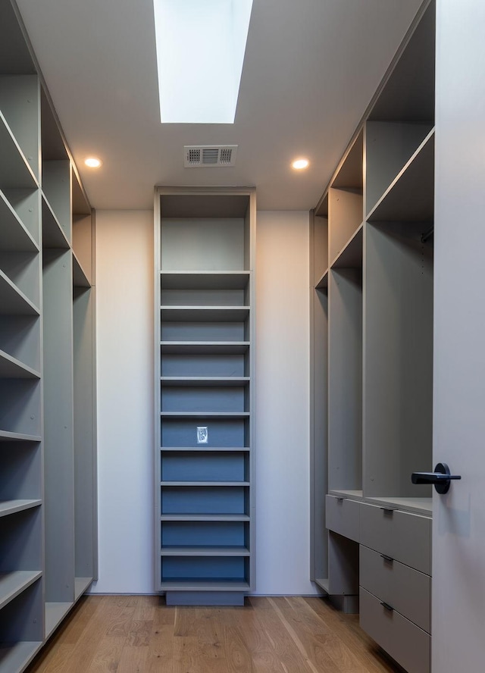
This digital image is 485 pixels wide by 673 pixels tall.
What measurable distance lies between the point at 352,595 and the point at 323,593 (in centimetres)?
41

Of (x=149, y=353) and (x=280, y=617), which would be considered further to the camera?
(x=149, y=353)

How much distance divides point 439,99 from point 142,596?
137 inches

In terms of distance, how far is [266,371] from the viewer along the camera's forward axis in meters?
4.14

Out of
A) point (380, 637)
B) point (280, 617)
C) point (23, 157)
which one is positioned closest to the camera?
point (23, 157)

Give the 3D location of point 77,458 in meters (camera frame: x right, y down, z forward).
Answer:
(-1.03, 0.77, 3.94)

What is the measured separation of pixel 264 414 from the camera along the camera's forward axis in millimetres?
4105

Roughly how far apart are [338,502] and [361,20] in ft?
7.59

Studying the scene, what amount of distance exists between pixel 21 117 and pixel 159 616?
263 centimetres

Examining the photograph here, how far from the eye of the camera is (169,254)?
164 inches

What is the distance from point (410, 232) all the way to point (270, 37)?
1.07 metres

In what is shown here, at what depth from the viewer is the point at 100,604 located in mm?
3689

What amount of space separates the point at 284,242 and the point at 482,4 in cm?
317

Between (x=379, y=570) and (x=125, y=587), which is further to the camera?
(x=125, y=587)

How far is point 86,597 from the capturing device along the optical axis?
383 centimetres

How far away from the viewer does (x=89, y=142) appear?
317cm

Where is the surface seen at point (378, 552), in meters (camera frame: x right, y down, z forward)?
(0.57, 0.91, 2.66)

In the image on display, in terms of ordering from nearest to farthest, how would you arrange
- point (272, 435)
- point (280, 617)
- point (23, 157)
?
1. point (23, 157)
2. point (280, 617)
3. point (272, 435)

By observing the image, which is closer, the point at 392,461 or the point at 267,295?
the point at 392,461

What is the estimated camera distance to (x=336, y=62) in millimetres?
2492

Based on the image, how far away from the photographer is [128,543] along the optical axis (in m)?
3.97

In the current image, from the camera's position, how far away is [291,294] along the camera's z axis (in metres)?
4.20

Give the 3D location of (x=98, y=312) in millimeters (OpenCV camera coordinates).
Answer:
(-946, -156, 4121)
